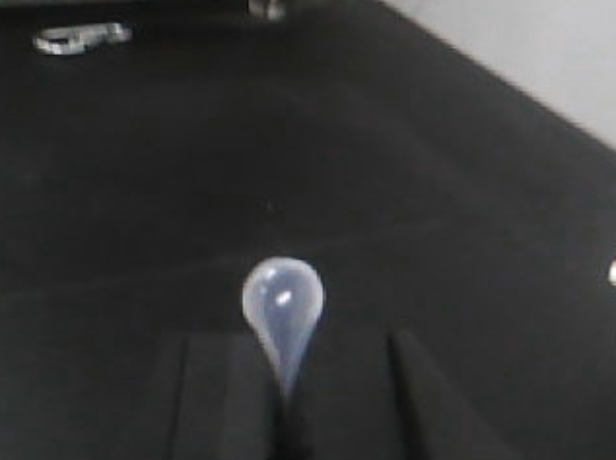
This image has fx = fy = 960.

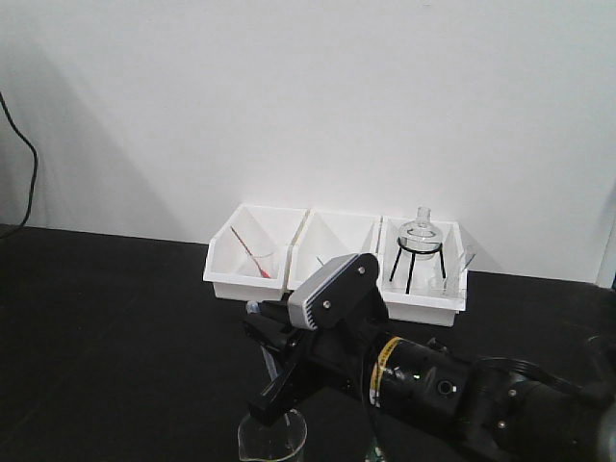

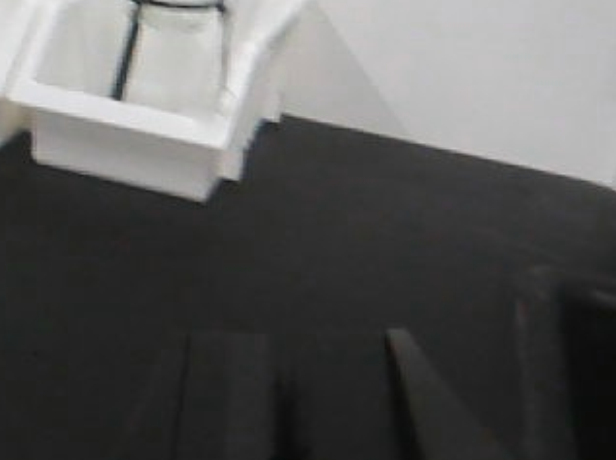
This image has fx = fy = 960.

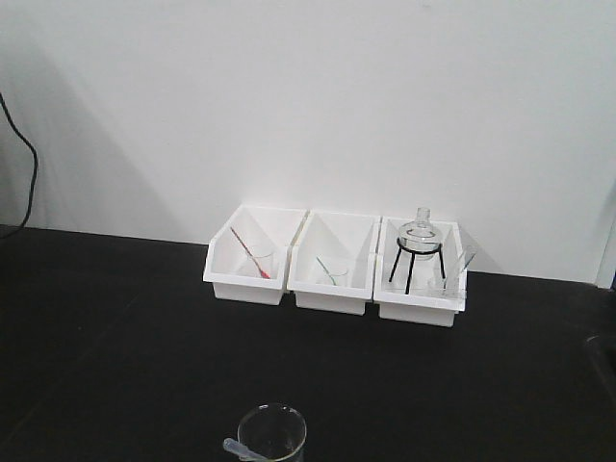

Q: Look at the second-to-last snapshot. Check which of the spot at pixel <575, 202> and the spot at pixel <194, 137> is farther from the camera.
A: spot at pixel <575, 202>
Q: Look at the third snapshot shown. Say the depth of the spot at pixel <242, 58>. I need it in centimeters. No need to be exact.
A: 65
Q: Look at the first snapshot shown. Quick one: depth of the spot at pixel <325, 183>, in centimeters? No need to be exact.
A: 72
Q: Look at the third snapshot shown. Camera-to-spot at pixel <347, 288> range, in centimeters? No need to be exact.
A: 61
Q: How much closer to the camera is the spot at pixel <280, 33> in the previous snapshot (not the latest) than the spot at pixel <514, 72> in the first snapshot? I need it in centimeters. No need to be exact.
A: 23
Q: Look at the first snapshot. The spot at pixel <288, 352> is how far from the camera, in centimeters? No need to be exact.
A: 11
